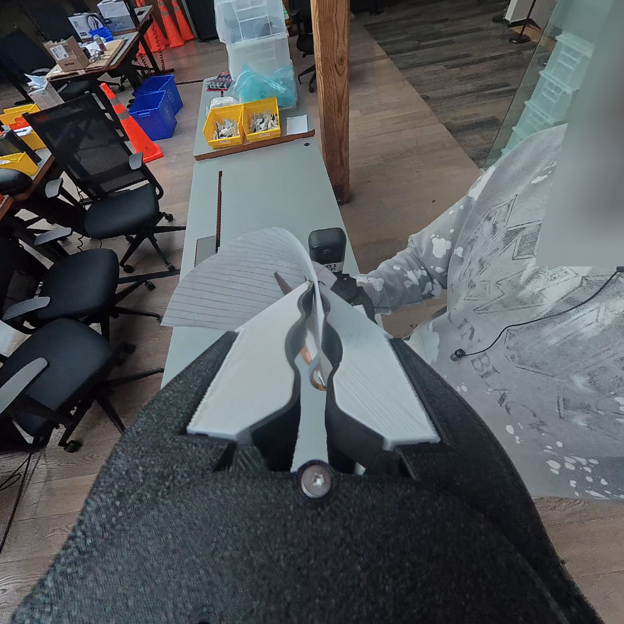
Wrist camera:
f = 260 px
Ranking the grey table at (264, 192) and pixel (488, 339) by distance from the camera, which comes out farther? The more distant is the grey table at (264, 192).
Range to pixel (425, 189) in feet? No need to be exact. Depth: 8 ft.
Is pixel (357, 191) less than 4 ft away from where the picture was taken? No
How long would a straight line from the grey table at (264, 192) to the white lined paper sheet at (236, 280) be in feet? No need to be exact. Roughly 4 ft in a straight line.
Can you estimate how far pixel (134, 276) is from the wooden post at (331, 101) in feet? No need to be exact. The distance is about 7 ft.
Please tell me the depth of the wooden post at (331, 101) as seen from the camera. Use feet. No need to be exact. Depth: 5 ft.
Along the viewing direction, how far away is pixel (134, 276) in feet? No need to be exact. The camera is 7 ft from pixel (134, 276).
